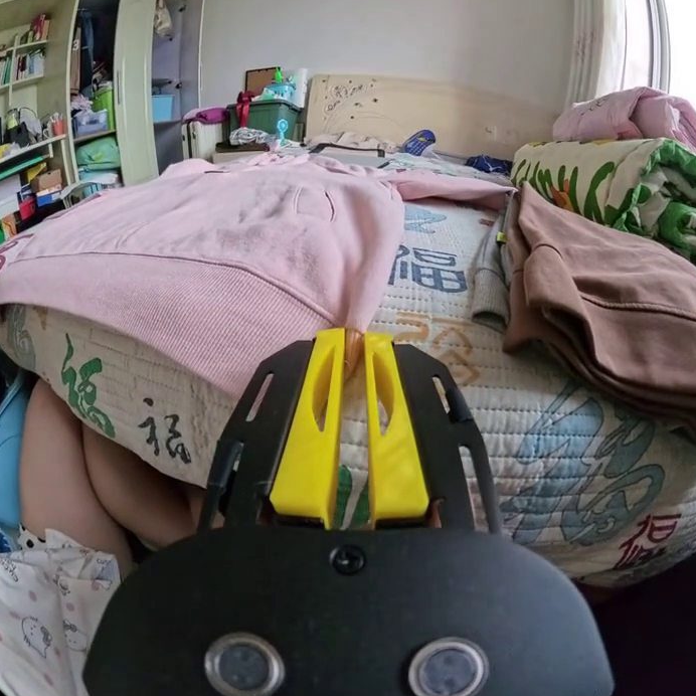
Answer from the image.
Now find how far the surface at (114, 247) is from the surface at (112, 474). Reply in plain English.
Approximately 55.9 cm.
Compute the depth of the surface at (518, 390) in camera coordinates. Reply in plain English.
About 25.1 cm.
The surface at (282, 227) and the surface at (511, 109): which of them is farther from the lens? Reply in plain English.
Looks like the surface at (511, 109).
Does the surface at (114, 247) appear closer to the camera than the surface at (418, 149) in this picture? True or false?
true
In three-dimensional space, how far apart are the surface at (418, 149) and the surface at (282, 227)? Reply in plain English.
It's about 334.6 cm.
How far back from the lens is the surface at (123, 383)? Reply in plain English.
It's about 31.6 cm away.
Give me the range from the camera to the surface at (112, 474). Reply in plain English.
It's 52.8 cm away.
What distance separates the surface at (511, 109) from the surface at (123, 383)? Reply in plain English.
417.8 cm
